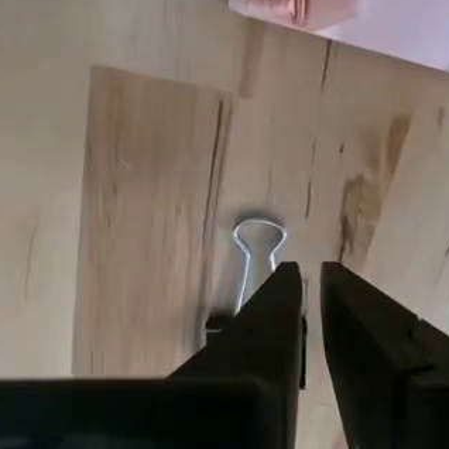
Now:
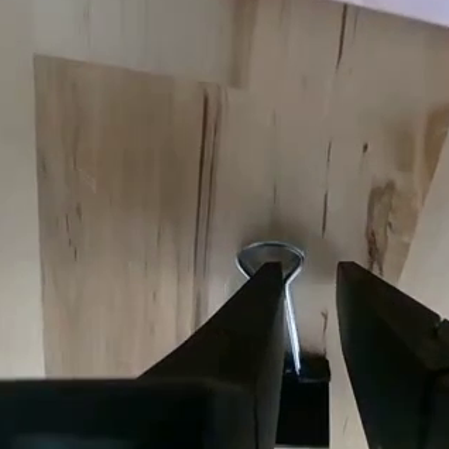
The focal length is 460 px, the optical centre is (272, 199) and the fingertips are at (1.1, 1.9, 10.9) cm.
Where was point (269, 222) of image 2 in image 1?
[264, 204]
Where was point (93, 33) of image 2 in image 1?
[139, 50]
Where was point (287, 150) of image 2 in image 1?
[281, 147]
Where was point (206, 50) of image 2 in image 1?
[224, 67]
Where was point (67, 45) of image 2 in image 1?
[117, 59]
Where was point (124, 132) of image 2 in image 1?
[156, 127]
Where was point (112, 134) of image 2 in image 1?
[146, 129]
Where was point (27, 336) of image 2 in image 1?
[62, 290]
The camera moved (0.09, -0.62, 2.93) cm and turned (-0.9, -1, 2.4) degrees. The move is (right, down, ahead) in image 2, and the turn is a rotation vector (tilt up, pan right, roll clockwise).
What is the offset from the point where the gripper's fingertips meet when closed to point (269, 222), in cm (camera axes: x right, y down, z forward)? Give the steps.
Same point in image 1: (264, 204)
Lens distortion: small
Corrected for the turn = (264, 204) rotated by (0.9, 1, -2.4) degrees = (272, 197)
Shift in y = 197 - 222 = -25 px
Pixels from centre = 197 - 199 = -2 px
Depth = (focal length * move down - pixels from centre * move ahead) / shift = (460 * (-0.62) - (-2) * 2.93) / (-25) = (-285.2 - (-5.86)) / (-25) = -279.34 / (-25) = 11.2 cm
Right of the camera = (x - centre x) * depth / focal length = (269 - 272) * 11.2 / 460 = -0.1 cm
Down from the camera = (y - centre y) * depth / focal length = (222 - 199) * 11.2 / 460 = 0.6 cm
From the fingertips = (right, down, depth) - fingertips = (-0.1, 0.6, 11.2) - (1.1, 1.9, 10.9) = (-1.2, -1.3, 0.3) cm
Would closing now pinch that exact spot? maybe
